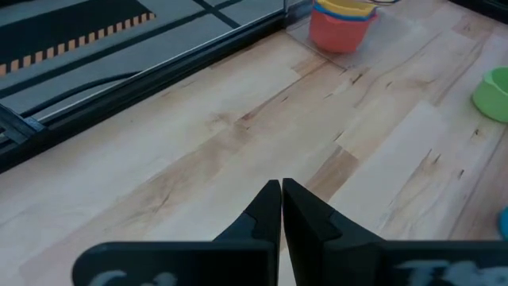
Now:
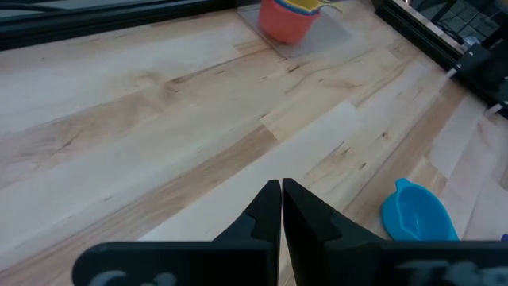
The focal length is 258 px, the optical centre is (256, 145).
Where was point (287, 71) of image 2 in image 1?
[351, 82]
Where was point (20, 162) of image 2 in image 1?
[132, 223]
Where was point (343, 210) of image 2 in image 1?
[451, 230]
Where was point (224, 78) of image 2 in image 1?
[289, 104]
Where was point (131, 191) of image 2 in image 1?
hidden
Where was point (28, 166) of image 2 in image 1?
[140, 226]
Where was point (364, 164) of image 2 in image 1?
[462, 170]
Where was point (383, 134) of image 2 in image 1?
[476, 132]
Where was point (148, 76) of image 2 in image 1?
[219, 118]
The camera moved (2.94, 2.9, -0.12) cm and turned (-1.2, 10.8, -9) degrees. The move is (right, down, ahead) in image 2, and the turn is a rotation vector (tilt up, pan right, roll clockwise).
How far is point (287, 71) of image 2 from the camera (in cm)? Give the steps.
In image 1: (351, 82)
Lens distortion: small
With the camera's turn undone = (351, 82) rotated by (1.2, -10.8, 9) degrees = (308, 91)
Disparity in x = 308 − 287 = 21 px
Pixels from centre = 308 − 256 = 52 px
Depth = (focal length × move right − pixels from centre × move ahead) ÷ disparity = (258 × 2.94 − 52 × (-0.12)) ÷ 21 = (758.52 − (-6.24)) ÷ 21 = 764.76 ÷ 21 = 36.4 cm
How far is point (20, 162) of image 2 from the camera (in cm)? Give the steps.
In image 1: (132, 223)
Lens distortion: small
With the camera's turn undone = (132, 223) rotated by (1.2, -10.8, 9) degrees = (54, 200)
Disparity in y = 200 − 162 = 38 px
Pixels from centre = 200 − 145 = 55 px
Depth = (focal length × move down − pixels from centre × move ahead) ÷ disparity = (258 × 2.9 − 55 × (-0.12)) ÷ 38 = (748.2 − (-6.6)) ÷ 38 = 754.8 ÷ 38 = 19.9 cm
